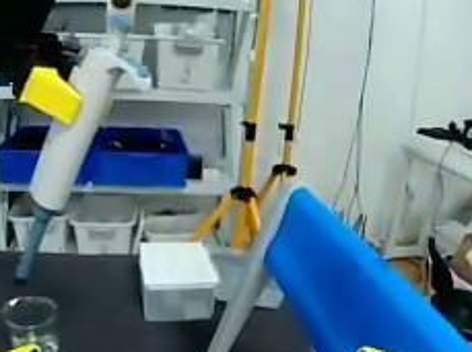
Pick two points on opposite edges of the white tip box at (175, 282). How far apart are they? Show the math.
Real span ≈ 10.8 cm
Edges: (141, 282), (219, 282)
Span in the image = 219 − 141 = 78 px
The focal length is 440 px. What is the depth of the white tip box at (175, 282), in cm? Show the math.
Depth = focal length × real span ÷ span in the image = 440 × 10.8 ÷ 78 = 60.9 cm
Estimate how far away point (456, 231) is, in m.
2.434
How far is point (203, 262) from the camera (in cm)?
64.5
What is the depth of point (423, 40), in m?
2.447
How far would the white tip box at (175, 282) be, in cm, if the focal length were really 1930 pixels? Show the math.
Depth = focal length × real span ÷ span in the image = 1930 × 10.8 ÷ 78 = 267.2 cm
